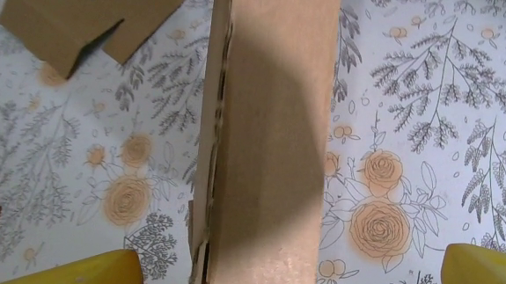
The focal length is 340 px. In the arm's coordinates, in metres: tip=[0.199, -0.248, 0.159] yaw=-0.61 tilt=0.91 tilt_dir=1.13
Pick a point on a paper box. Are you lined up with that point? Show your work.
Paper box: pixel (255, 220)
Where the gripper would land, going straight down: (295, 266)
Error right in the picture ≈ -0.009 m
Error up in the picture ≈ 0.012 m
Picture right, in the arm's axes = (cos(yaw), sin(yaw)) = (cos(-0.61), sin(-0.61)) = (0.820, -0.573)
Picture up, in the arm's axes = (-sin(yaw), cos(yaw)) = (0.573, 0.820)
Move = error right × picture right + error up × picture up = -0.009 × (0.820, -0.573) + 0.012 × (0.573, 0.820) = (-0.001, 0.015) m
New position = tip + move = (0.199, -0.248) + (-0.001, 0.015) = (0.198, -0.233) m
Length of the move = √((-0.001)² + 0.015²) = 0.015 m
Lined up (within 0.02 m)? 0.015 < 0.02, so yes
